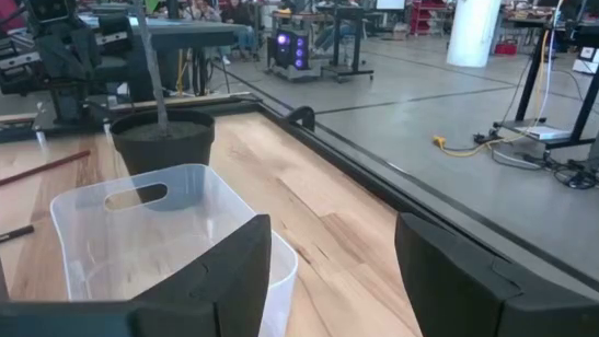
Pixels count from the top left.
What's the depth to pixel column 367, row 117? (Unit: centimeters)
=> Roughly 348 cm from the viewpoint.
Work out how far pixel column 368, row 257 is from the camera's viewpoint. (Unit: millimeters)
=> 364 mm or so.
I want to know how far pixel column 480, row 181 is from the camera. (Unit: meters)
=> Looks like 2.41 m.
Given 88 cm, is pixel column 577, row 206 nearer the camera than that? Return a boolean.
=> False
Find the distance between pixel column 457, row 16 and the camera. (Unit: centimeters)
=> Somewhere near 486 cm.
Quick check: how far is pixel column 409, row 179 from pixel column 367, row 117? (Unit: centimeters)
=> Just about 124 cm.
